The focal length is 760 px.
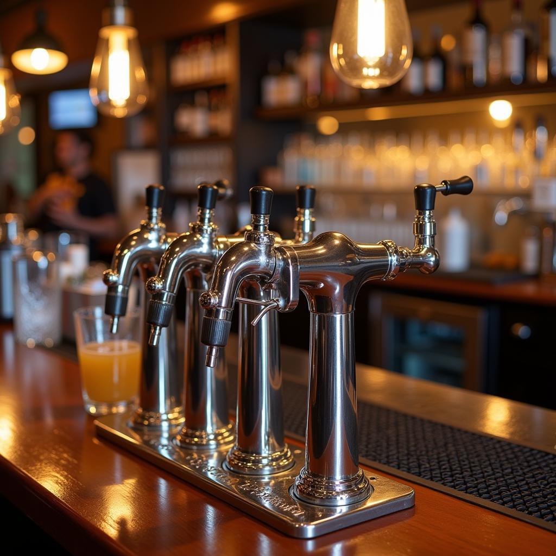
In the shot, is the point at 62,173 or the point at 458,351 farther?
the point at 62,173

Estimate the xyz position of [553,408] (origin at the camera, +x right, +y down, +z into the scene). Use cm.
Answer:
(98, 46, 271)

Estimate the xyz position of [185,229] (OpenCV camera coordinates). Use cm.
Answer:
(-55, -29, 457)

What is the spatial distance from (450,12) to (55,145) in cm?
390

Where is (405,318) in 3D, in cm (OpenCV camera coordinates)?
(53, 17, 318)

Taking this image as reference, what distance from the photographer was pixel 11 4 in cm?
534

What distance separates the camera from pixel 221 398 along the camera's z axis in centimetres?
107

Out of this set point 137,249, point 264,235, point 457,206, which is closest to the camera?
point 264,235

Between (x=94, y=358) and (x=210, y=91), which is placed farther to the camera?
(x=210, y=91)

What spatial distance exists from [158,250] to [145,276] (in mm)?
76

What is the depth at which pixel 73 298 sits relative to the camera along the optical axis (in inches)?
75.5

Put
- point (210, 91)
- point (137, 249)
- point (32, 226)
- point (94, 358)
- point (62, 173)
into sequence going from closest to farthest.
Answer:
point (137, 249) → point (94, 358) → point (210, 91) → point (32, 226) → point (62, 173)

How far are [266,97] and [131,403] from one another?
118 inches

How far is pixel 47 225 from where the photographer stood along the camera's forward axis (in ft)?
17.0

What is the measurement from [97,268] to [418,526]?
1.37m

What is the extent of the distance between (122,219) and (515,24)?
11.8 feet

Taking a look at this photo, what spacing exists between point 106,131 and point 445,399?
618cm

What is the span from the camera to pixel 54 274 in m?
1.90

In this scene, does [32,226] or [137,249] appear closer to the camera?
[137,249]

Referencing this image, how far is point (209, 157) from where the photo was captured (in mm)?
4465

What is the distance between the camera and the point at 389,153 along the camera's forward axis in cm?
379

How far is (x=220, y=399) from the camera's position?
1.07 m

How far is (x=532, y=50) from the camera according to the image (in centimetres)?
318
